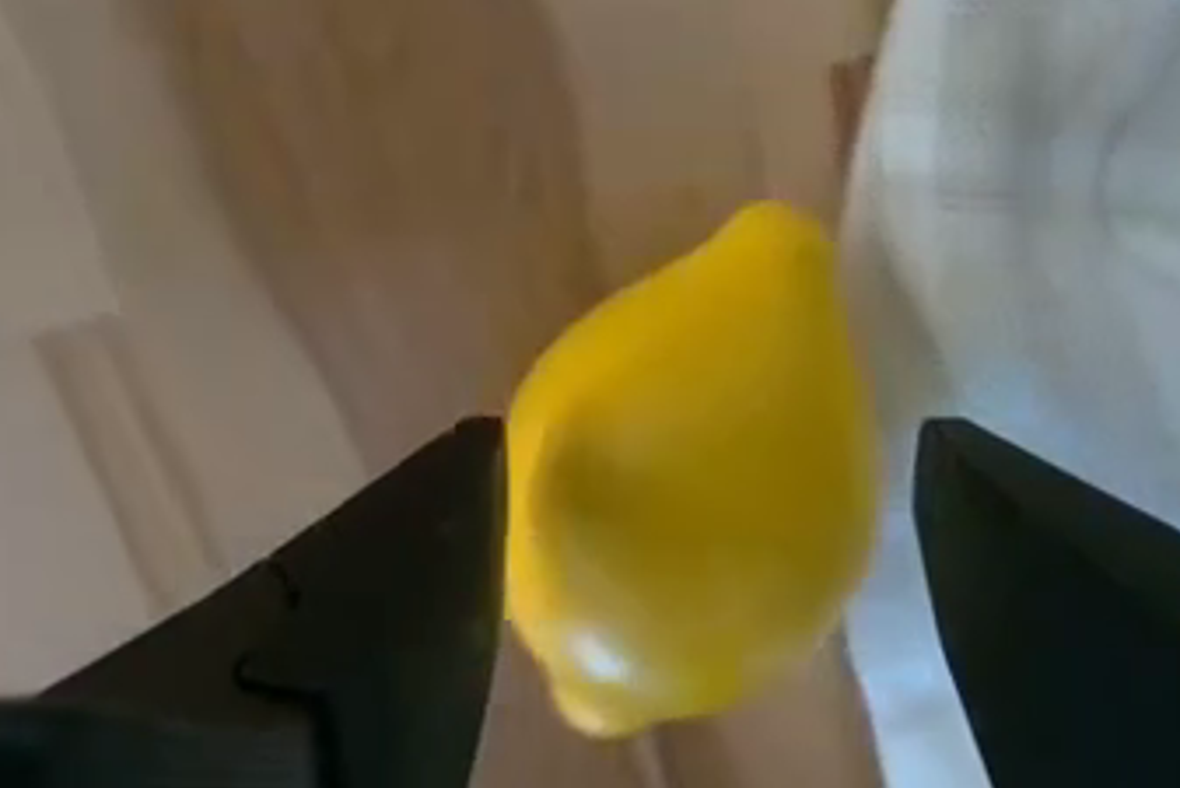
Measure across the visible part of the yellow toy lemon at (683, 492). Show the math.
Real size ≈ 4.8 cm
Opposite edges: (635, 280), (733, 707)
Apparent size = √((733 − 635)² + (707 − 280)²) = 438 px
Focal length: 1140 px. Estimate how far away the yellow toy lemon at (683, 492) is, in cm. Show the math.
Depth = focal length × real size ÷ apparent size = 1140 × 4.8 ÷ 438 = 12.5 cm
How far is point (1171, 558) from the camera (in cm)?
7.6
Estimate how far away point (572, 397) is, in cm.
12.1
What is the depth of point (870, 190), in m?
0.134
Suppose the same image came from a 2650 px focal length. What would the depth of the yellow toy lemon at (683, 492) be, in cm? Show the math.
Depth = focal length × real size ÷ apparent size = 2650 × 4.8 ÷ 438 = 29.0 cm
